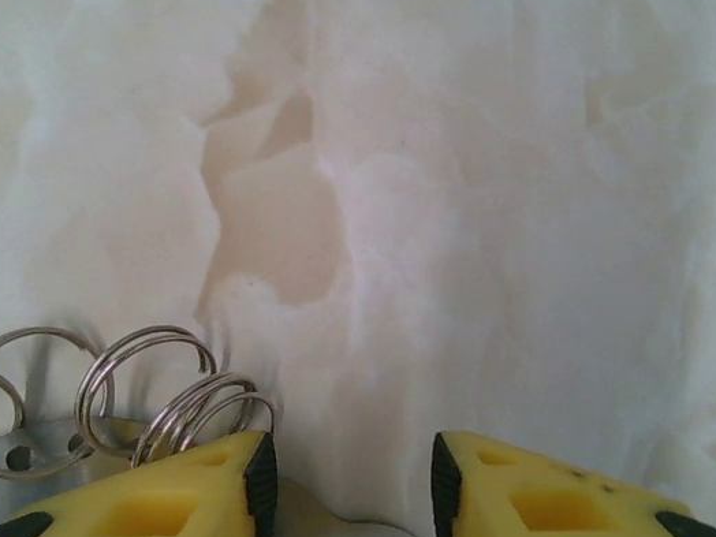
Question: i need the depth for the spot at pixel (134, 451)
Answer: 9.2 centimeters

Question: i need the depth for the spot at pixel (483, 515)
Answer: 6.6 centimeters

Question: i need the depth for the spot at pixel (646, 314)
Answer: 12.8 centimeters

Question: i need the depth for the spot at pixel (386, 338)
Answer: 10.8 centimeters

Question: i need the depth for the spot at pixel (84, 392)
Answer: 9.1 centimeters

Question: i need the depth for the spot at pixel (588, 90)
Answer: 12.2 centimeters

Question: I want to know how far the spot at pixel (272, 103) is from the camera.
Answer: 10.0 centimeters

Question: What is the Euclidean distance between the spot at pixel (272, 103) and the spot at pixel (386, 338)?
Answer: 5.0 centimeters

